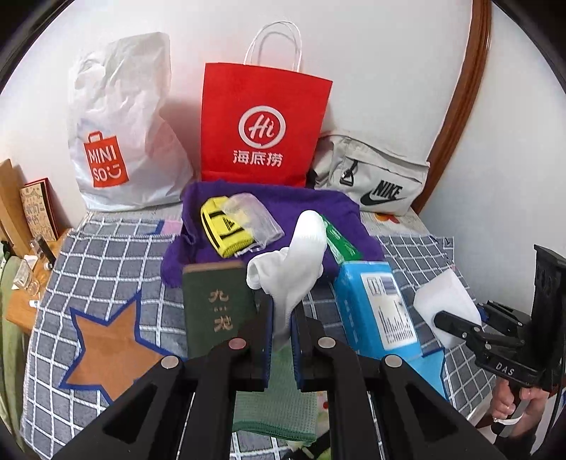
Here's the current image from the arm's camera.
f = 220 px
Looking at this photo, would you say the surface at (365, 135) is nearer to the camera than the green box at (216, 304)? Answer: No.
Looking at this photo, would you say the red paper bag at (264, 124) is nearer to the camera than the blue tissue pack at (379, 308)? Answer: No.
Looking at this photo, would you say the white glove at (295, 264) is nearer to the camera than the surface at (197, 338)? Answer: Yes.
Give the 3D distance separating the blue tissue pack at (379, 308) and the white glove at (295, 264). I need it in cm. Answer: 19.6 cm.
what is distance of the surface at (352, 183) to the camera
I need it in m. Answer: 0.455 m.
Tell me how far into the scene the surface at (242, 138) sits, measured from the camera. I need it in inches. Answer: 14.3 in.
